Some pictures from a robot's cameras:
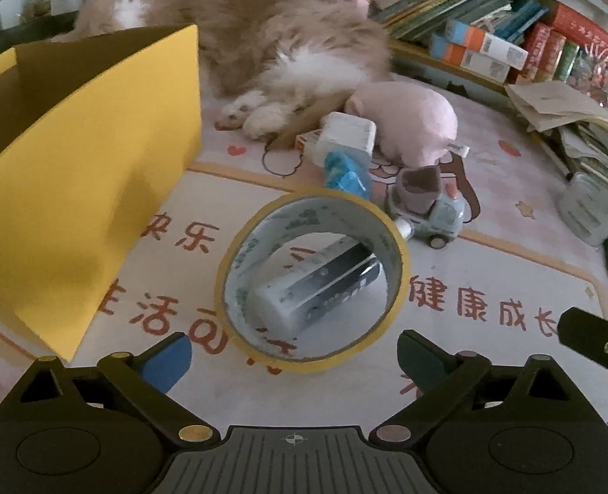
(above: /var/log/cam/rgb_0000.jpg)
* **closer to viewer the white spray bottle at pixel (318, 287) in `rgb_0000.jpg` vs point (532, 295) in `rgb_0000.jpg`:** The white spray bottle at pixel (318, 287) in `rgb_0000.jpg`.
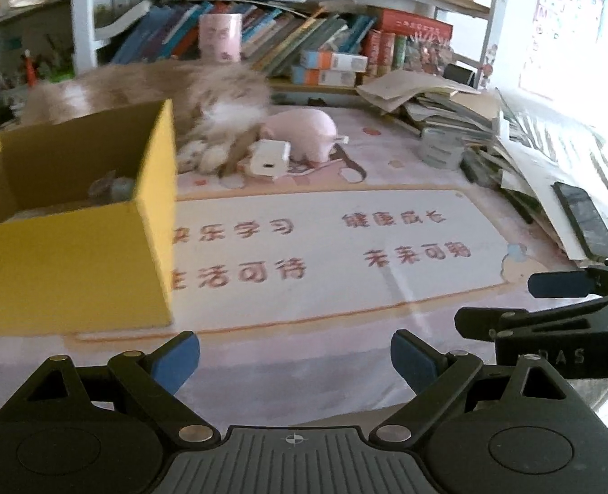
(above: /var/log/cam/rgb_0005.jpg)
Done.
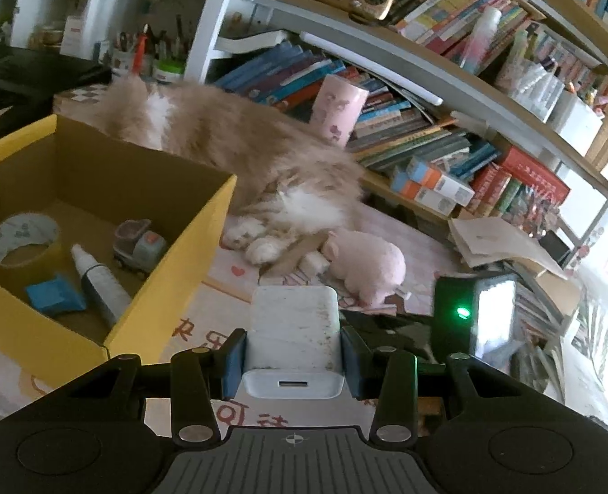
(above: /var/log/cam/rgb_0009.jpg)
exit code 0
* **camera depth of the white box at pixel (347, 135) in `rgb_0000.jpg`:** 25.8 centimeters.
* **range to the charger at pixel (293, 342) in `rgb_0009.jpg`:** 12.4 centimeters.
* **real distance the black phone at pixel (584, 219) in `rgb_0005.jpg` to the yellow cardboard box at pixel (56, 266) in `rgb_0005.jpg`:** 62.2 centimeters.
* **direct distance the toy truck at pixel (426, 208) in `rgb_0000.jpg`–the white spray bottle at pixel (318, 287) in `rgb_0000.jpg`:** 11.0 centimeters.
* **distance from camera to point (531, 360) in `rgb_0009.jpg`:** 43.4 centimeters.
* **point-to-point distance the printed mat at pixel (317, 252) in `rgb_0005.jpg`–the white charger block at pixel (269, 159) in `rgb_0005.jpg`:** 14.2 centimeters.
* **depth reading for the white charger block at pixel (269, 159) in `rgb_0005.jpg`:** 40.4 centimeters.
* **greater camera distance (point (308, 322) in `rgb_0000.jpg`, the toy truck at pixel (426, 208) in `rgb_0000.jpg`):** The toy truck at pixel (426, 208) in `rgb_0000.jpg`.
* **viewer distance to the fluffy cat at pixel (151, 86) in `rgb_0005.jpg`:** 45.4 centimeters.
